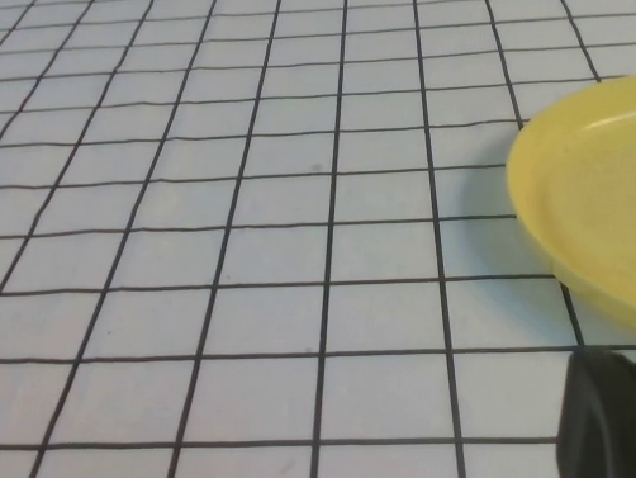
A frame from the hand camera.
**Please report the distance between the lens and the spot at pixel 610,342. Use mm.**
275

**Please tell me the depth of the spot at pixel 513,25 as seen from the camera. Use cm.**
48.0

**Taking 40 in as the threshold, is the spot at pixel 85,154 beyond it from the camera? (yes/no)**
No.

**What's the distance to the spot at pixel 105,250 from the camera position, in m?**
0.349

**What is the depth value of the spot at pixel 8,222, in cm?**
37.3

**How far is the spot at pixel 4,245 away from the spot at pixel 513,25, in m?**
0.323

